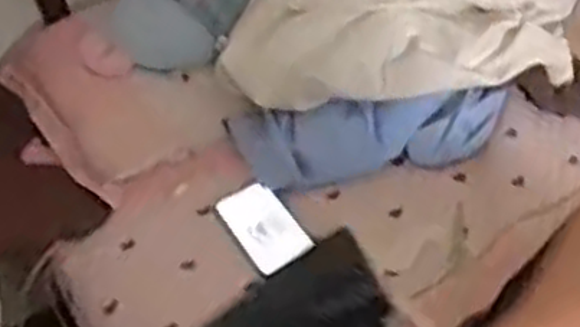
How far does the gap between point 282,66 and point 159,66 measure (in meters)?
0.21

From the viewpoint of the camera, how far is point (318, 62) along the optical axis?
1321 mm

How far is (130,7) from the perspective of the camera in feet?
4.99

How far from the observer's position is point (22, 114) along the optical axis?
61.61 inches

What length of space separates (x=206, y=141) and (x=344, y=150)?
0.837ft

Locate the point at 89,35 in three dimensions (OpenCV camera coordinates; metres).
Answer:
(-0.315, -0.206, 1.566)

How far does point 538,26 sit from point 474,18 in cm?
9.3

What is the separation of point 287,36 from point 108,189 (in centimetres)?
32.0

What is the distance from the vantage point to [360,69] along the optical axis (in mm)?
1301

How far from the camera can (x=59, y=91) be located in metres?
1.53

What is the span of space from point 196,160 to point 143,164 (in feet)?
0.37

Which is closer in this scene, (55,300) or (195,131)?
(55,300)

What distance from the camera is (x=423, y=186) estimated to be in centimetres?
126.3

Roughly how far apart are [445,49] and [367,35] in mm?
111

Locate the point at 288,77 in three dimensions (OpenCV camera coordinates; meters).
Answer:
(-0.001, -0.121, 1.329)

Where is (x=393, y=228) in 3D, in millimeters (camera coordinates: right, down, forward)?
(137, 86, 1250)

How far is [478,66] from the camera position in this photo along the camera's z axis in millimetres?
1277

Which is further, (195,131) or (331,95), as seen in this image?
(195,131)

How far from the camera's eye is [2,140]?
5.091 ft

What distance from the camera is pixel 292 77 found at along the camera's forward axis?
1.33 metres
